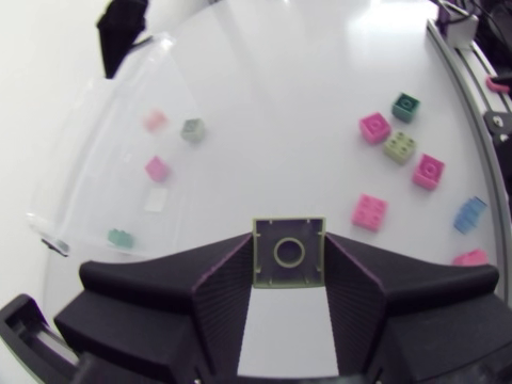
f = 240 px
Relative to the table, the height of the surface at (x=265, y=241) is 168mm.
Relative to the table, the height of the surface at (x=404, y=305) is 214mm.
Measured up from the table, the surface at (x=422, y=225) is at 0mm.
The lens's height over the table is 264mm.
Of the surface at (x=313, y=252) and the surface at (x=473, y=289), the surface at (x=313, y=252) is lower.
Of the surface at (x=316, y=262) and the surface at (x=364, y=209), the surface at (x=364, y=209) is lower.
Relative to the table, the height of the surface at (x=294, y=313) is 0mm.
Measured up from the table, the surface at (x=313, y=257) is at 163mm.
